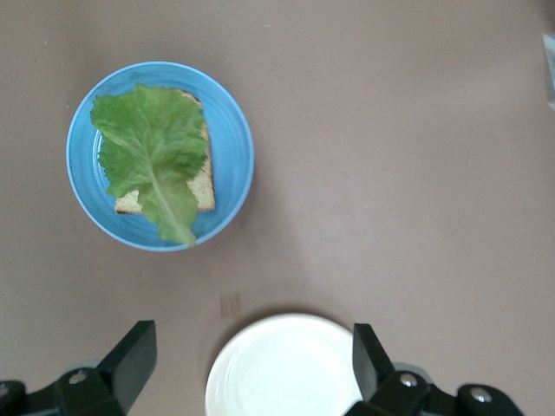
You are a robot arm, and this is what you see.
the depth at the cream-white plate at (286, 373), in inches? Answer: About 15.2 inches from the camera.
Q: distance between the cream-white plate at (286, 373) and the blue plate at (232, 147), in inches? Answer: Looks like 10.4 inches.
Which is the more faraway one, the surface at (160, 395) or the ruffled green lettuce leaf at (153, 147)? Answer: It would be the surface at (160, 395).
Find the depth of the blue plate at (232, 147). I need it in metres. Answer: It's roughly 0.363 metres from the lens.
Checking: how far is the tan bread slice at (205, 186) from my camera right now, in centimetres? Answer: 36.1 centimetres or so.
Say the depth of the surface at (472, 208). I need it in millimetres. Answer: The depth is 383 millimetres.
